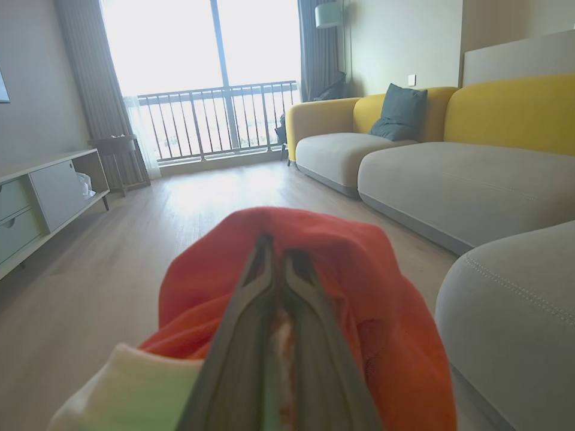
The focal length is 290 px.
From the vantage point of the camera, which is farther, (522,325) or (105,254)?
(105,254)

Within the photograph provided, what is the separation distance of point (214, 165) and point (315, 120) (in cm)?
133.4

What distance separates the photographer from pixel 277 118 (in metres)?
3.513

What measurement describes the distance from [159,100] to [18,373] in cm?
298.2

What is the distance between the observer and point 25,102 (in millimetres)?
1888

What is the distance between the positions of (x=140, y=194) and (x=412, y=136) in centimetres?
228.6

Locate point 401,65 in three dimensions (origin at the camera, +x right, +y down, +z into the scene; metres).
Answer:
(0.927, -1.228, 2.345)

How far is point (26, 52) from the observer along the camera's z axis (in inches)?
77.43

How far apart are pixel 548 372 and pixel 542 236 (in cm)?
25.7

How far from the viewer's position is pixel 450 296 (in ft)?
1.942

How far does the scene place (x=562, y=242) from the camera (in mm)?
514

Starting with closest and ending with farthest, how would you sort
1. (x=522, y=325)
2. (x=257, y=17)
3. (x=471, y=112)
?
(x=522, y=325)
(x=471, y=112)
(x=257, y=17)

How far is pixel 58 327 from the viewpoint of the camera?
101.1cm

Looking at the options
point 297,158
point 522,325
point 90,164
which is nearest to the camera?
point 522,325

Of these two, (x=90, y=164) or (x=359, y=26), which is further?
(x=359, y=26)

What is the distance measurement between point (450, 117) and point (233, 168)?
218.9 cm

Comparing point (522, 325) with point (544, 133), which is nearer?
point (522, 325)

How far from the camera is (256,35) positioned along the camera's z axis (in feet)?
10.609

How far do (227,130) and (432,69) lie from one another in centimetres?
224.9

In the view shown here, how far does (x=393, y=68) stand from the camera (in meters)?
2.439

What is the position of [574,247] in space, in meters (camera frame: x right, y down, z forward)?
(0.500, 0.056, 0.492)

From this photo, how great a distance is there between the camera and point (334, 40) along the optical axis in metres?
3.237

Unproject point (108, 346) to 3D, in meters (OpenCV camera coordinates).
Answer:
(-0.560, 0.409, 0.912)
